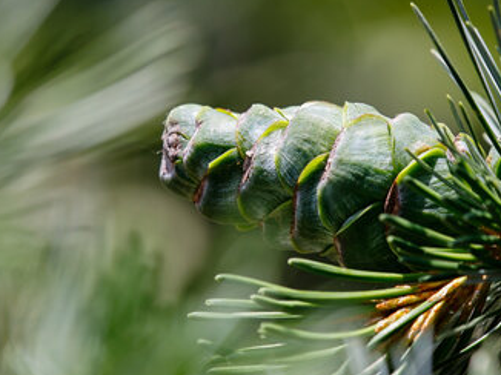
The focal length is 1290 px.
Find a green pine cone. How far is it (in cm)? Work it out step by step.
Location: (305, 172)
Endpoints: (163, 154), (443, 191)
Size in the image = sqrt((443 - 163)^2 + (191 - 154)^2) = 282 px
Real size ≈ 6.3 cm
Distance = focal length * real size / size in the image = 1290 * 6.3 / 282 = 28.8 cm
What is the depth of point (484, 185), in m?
0.274
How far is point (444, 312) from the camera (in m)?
0.287
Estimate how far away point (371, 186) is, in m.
0.284
